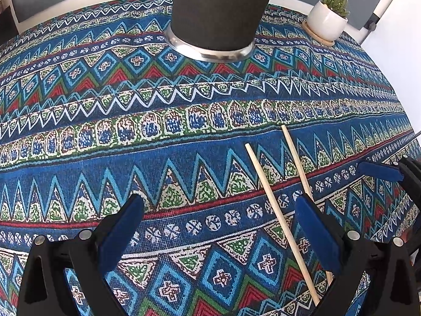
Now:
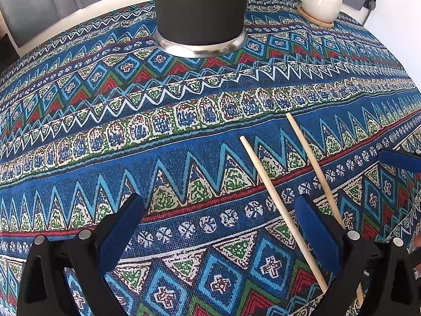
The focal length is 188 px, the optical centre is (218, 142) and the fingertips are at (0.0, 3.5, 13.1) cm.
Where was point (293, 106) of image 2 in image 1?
[292, 120]
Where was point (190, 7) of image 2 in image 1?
[210, 12]
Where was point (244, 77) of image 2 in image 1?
[251, 87]
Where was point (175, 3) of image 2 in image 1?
[193, 5]
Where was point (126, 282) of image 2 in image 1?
[131, 277]
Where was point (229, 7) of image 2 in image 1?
[245, 17]
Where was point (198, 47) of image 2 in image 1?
[209, 51]
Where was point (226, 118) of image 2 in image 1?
[234, 125]
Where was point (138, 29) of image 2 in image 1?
[148, 23]
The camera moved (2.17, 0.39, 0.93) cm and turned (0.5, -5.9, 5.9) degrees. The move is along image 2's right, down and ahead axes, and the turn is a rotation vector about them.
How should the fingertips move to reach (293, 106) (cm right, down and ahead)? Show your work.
Same point in image 1: (292, 120)
Lens distortion: small
With the camera's turn undone = (292, 120) rotated by (-0.5, 5.9, -5.9) degrees = (312, 112)
Disparity in x = 312 - 293 = 19 px
Pixels from centre = 312 - 218 = 94 px
Depth = (focal length * move right - pixels from centre * move ahead) / disparity = (188 * 2.17 - 94 * 0.93) / 19 = (407.96 - 87.42) / 19 = 320.54 / 19 = 16.9 cm
Right of the camera ~ 7.2 cm
Down from the camera ~ -3.5 cm
From the fingertips = (right, down, depth) - fingertips = (7.2, -3.5, 16.9) - (0.0, 3.5, 13.1) = (7.2, -7.0, 3.8) cm
Would the fingertips close on that exact spot? no
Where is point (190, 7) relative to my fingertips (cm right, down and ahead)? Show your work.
Same point in image 1: (210, 12)
Lens distortion: too large to triangulate
Depth ~ 14.0 cm
Right of the camera ~ -2.6 cm
Down from the camera ~ -12.5 cm
From the fingertips = (right, down, depth) - fingertips = (-2.6, -12.5, 14.0) - (0.0, 3.5, 13.1) = (-2.6, -16.0, 0.9) cm
Would the fingertips close on that exact spot? no
